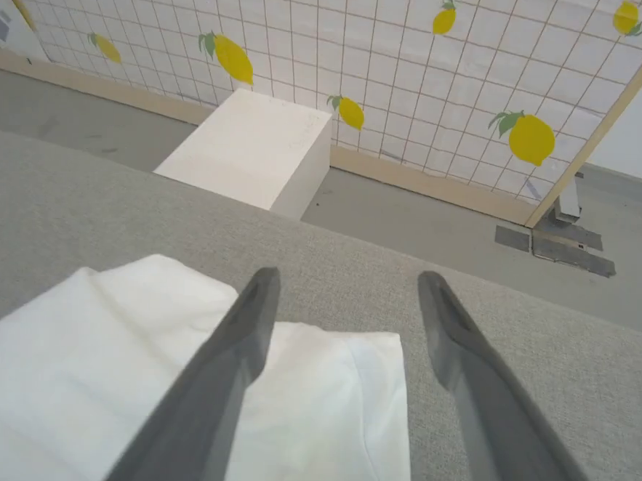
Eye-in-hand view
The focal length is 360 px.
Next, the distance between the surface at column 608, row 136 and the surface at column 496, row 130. About 12.2 in.
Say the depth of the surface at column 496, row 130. Roughly 24.7 in.
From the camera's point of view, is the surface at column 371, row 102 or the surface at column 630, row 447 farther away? The surface at column 371, row 102 is deeper.
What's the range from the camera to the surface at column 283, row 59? Roughly 27.2 in.
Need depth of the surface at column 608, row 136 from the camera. 28.5 in, roughly.
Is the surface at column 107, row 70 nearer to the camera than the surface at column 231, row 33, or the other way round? Pretty sure it's the surface at column 231, row 33.
